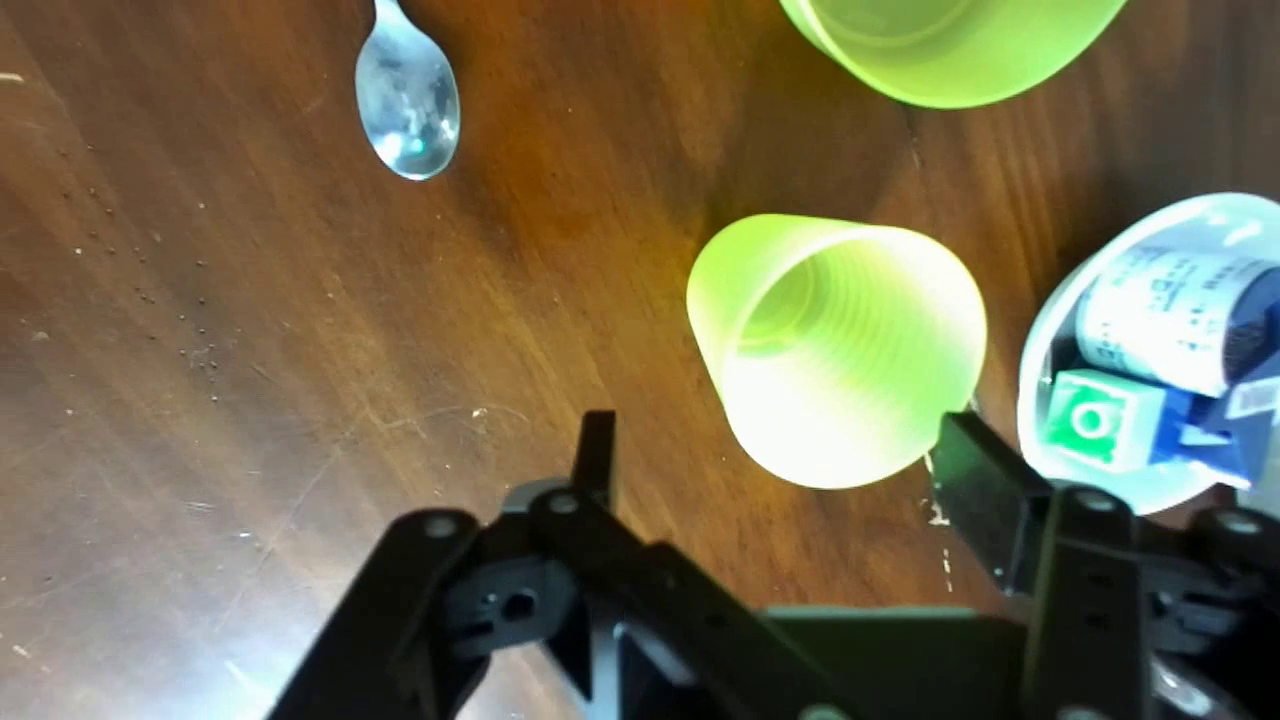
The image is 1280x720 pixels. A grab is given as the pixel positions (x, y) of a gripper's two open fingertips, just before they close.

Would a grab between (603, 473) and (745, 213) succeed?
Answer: No

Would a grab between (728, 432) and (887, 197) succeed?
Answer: Yes

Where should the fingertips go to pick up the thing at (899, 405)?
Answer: [[711, 416], [882, 198]]

